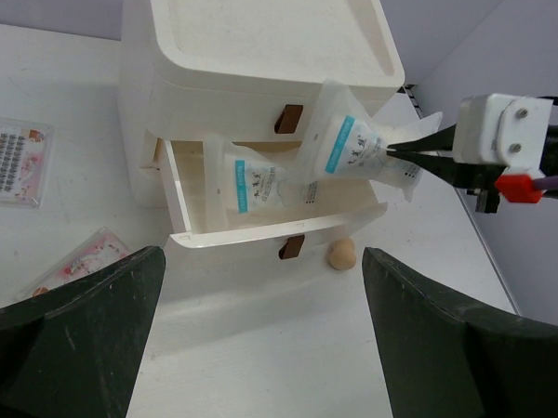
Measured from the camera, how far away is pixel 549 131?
0.273 m

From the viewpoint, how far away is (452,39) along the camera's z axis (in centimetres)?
80.0

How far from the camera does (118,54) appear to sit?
0.575 metres

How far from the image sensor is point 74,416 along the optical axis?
0.085 m

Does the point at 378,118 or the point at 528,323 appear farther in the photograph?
the point at 378,118

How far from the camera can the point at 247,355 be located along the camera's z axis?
450mm

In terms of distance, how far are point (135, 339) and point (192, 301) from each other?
0.345 metres

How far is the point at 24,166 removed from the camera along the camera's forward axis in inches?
17.39

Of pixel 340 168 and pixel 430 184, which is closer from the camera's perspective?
pixel 340 168

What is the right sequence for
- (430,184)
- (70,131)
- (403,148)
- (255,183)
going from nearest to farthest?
1. (403,148)
2. (255,183)
3. (70,131)
4. (430,184)

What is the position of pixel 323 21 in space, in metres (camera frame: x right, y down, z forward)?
(0.050, -0.211, 0.412)

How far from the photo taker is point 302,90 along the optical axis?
0.351 meters

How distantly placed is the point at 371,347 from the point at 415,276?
0.463 m

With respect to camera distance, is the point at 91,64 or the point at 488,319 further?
the point at 91,64

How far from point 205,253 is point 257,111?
5.79 inches

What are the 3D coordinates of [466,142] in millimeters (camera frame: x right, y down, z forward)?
(117, -42, 229)

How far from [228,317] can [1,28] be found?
0.515 meters

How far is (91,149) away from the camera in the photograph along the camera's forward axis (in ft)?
1.603

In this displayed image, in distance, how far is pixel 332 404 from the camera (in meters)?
0.465

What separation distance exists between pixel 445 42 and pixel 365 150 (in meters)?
0.596

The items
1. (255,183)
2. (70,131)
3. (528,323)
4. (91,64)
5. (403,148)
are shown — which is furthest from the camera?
(91,64)

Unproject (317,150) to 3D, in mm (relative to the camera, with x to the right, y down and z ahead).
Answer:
(39, -59, 373)

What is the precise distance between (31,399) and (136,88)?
361mm
